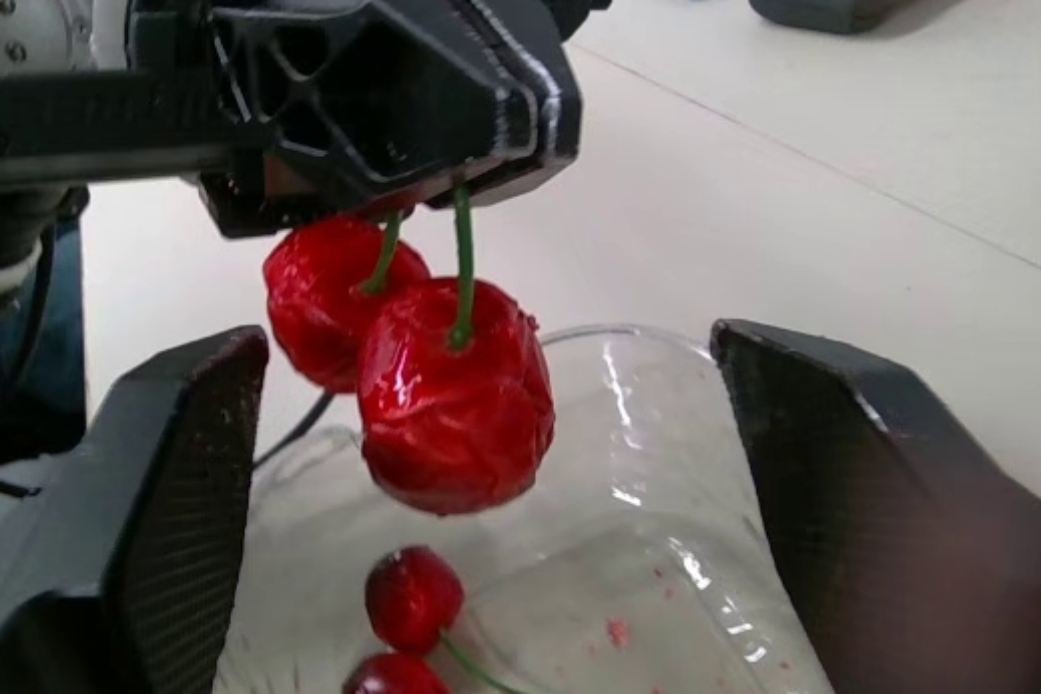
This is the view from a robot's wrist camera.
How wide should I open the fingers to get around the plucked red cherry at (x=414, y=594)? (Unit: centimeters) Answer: Roughly 3.0 cm
